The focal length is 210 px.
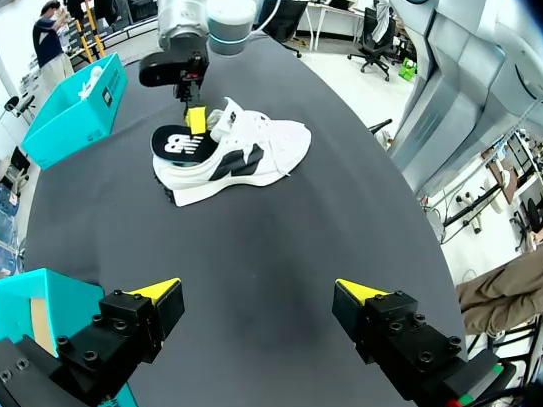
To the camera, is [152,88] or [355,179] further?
[152,88]

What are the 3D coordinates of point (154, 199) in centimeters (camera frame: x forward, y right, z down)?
(34.9, -21.6, -0.7)

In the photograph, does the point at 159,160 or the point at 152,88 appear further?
the point at 152,88

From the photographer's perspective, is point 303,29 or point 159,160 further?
point 303,29

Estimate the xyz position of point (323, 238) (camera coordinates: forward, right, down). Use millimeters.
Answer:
(341, 87, 58)

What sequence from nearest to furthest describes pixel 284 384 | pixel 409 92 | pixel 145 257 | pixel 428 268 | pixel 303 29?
pixel 284 384
pixel 145 257
pixel 428 268
pixel 409 92
pixel 303 29

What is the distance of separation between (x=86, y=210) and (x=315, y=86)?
2.256ft

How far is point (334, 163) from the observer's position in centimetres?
41.7

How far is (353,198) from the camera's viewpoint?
38.1 centimetres

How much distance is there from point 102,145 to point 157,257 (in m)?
0.37

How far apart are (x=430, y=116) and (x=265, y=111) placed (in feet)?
1.75

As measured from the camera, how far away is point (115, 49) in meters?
1.75

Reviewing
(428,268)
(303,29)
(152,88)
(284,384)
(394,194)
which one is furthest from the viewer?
(303,29)

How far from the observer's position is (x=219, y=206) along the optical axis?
0.35 metres

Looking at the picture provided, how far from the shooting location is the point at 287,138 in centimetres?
36.3

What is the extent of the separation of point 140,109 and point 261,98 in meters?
0.35

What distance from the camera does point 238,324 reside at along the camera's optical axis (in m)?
0.27

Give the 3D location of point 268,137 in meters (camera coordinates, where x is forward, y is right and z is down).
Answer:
(0.337, -0.004, -0.109)

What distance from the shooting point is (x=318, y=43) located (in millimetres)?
2671

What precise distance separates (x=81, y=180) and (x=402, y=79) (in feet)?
12.34

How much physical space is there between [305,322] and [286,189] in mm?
228

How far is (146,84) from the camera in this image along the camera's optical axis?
0.856 ft

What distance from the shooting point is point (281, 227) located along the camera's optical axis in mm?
344
